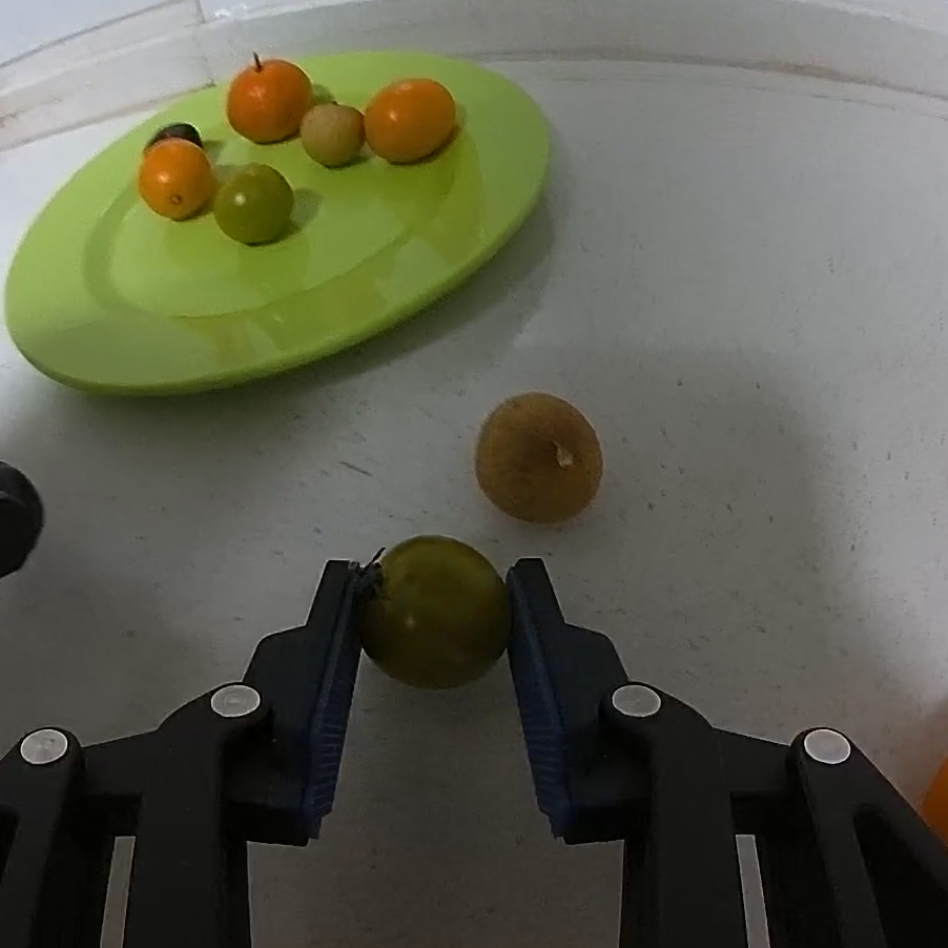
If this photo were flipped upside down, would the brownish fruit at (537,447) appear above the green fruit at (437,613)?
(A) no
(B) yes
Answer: A
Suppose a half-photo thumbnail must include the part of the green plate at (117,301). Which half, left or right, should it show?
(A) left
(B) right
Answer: A
